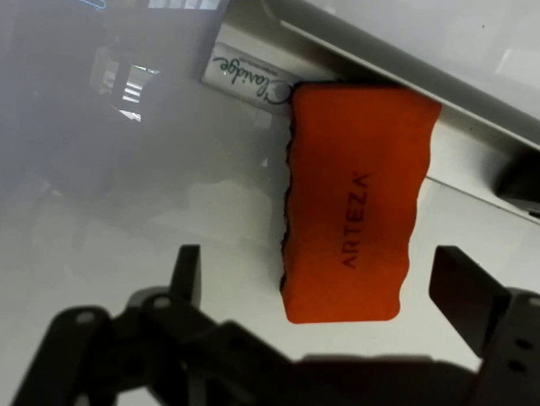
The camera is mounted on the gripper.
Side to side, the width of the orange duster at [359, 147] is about 5 cm.
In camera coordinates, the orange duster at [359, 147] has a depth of 17 cm.
